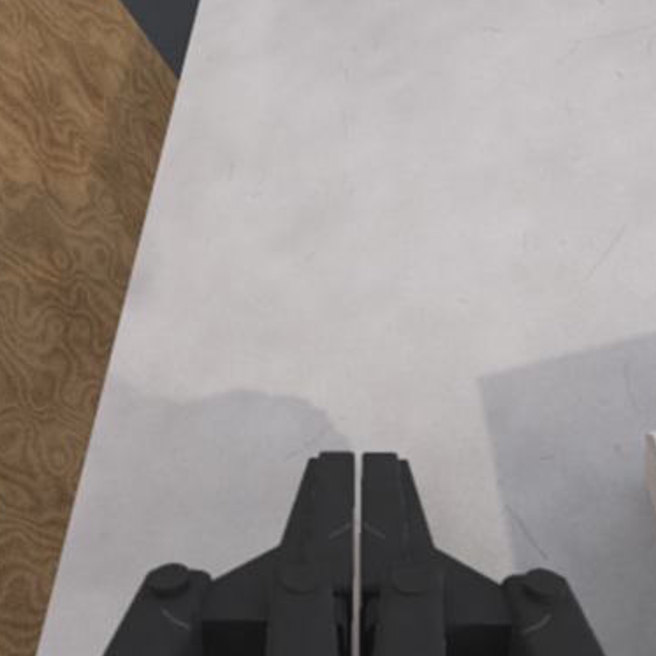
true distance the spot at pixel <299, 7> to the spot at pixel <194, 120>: 5.2 centimetres
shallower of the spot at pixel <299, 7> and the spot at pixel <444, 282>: the spot at pixel <444, 282>
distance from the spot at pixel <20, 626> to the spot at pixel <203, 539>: 40.4 centimetres
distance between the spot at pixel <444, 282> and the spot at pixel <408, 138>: 4.8 centimetres
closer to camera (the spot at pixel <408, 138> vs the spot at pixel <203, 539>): the spot at pixel <203, 539>
